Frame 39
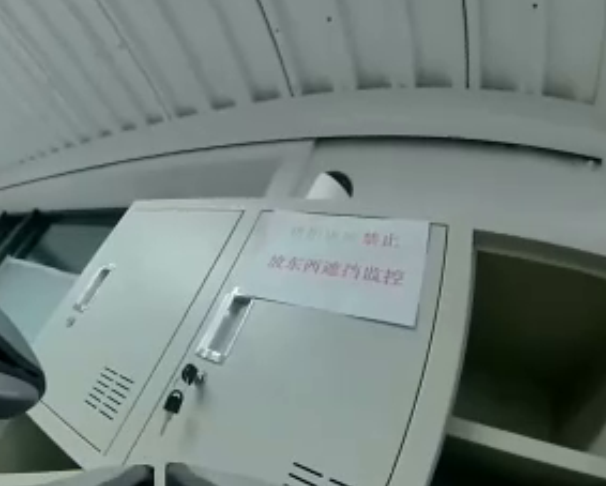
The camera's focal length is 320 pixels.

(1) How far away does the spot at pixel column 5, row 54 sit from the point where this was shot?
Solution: About 1.51 m.
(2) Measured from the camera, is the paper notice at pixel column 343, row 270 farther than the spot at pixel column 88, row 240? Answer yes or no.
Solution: No.
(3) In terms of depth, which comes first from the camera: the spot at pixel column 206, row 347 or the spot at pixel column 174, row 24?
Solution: The spot at pixel column 206, row 347 is closer.
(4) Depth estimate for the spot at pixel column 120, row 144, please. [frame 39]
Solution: About 1.92 m from the camera.
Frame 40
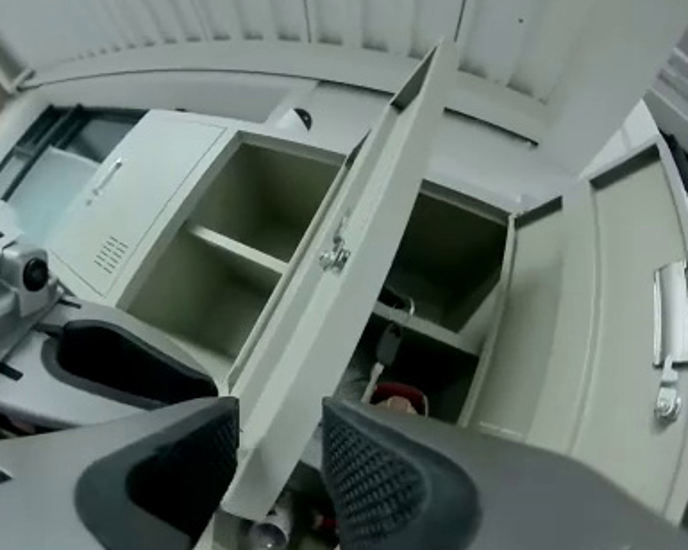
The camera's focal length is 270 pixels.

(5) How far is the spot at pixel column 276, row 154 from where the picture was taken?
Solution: I'd say 0.52 m.
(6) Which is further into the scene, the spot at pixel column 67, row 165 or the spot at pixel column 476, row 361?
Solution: The spot at pixel column 67, row 165 lies farther out.
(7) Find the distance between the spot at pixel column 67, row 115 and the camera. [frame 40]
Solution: 1.67 m or so.
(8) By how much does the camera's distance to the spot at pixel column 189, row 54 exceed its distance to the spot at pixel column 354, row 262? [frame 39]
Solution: Estimated 1.06 m.
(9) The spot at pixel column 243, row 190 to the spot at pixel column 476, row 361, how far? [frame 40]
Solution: Around 0.60 m.
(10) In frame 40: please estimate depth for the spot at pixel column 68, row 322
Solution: It's about 0.10 m away.
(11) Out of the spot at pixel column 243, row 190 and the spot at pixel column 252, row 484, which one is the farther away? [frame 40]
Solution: The spot at pixel column 243, row 190 lies farther out.
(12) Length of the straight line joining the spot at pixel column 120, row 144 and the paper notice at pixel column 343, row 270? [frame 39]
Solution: Close to 2.05 m.
